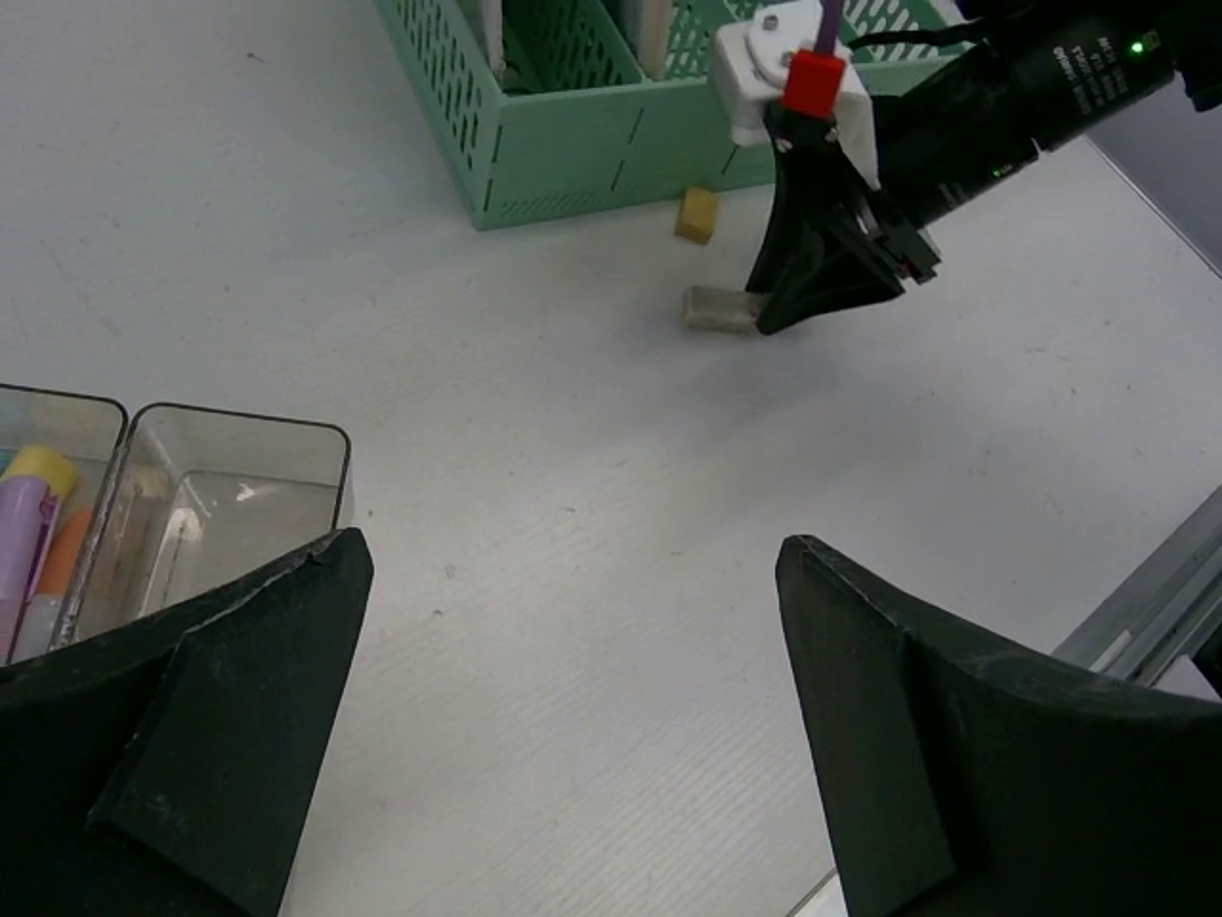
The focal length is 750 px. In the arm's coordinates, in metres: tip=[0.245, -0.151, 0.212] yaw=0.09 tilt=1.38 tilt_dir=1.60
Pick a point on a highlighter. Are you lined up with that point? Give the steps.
Highlighter: at (41, 616)
Spot straight below the gripper: (464, 714)
Offset right in the image: about -0.156 m
Offset up in the image: about 0.021 m
Image right, in the arm's axes = (cos(yaw), sin(yaw)) = (cos(0.09), sin(0.09)) = (0.996, 0.090)
Image up, in the arm's axes = (-sin(yaw), cos(yaw)) = (-0.090, 0.996)
Move = offset right * image right + offset up * image up = -0.156 * (0.996, 0.090) + 0.021 * (-0.090, 0.996) = (-0.157, 0.007) m
New position = tip + move = (0.245, -0.151) + (-0.157, 0.007) = (0.088, -0.144) m
Length of the move = sqrt((-0.157)^2 + 0.007^2) = 0.157 m
Lined up (within 0.02 m)? 0.157 >= 0.02, so no
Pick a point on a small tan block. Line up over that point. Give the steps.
Small tan block: at (697, 211)
Spot straight below the gripper: (464, 714)
Offset right in the image: about 0.114 m
Offset up in the image: about 0.297 m
Image right, in the arm's axes = (cos(yaw), sin(yaw)) = (cos(0.09), sin(0.09)) = (0.996, 0.090)
Image up, in the arm's axes = (-sin(yaw), cos(yaw)) = (-0.090, 0.996)
Move = offset right * image right + offset up * image up = 0.114 * (0.996, 0.090) + 0.297 * (-0.090, 0.996) = (0.087, 0.306) m
New position = tip + move = (0.245, -0.151) + (0.087, 0.306) = (0.332, 0.155) m
Length of the move = sqrt(0.087^2 + 0.306^2) = 0.318 m
Lined up to begin with (within 0.02 m)? 0.318 >= 0.02, so no
